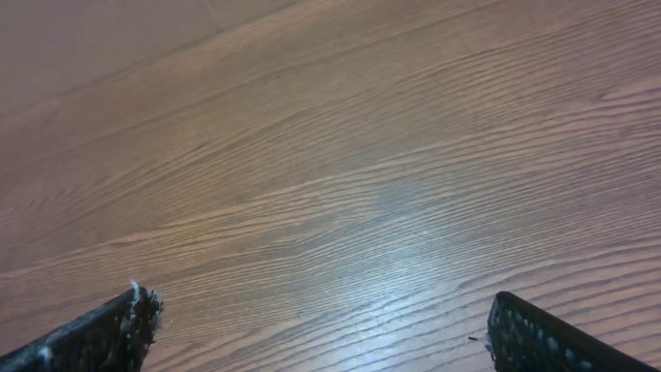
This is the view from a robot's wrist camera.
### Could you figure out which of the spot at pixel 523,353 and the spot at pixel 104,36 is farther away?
spot at pixel 104,36

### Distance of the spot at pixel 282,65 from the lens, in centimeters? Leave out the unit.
54.9

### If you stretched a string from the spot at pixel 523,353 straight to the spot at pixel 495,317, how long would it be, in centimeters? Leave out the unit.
1.3

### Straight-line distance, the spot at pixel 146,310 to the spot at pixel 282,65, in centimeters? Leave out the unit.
51.4

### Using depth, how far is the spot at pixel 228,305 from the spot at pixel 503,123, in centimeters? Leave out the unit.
39.3

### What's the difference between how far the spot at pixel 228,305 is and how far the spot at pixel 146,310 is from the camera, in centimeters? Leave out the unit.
30.3

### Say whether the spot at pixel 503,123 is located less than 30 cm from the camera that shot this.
nope

